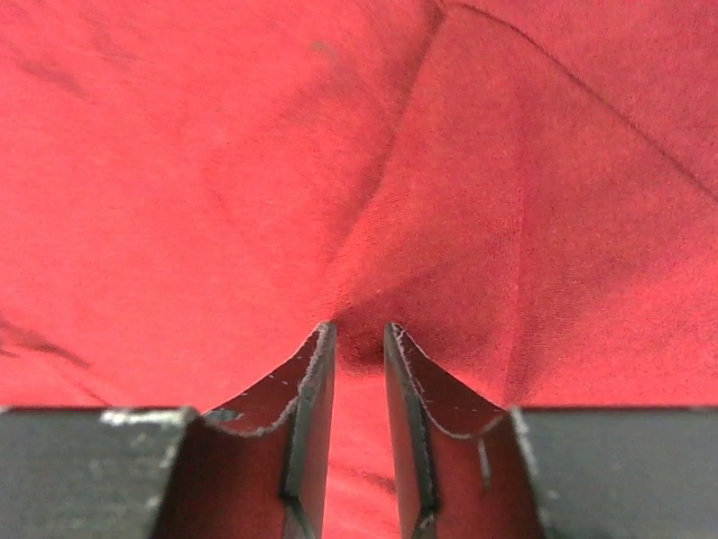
side offset from the fingertips to the cloth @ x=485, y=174 ... 4.2 centimetres to the right
tool tip to the cloth along axis ... 3.7 centimetres
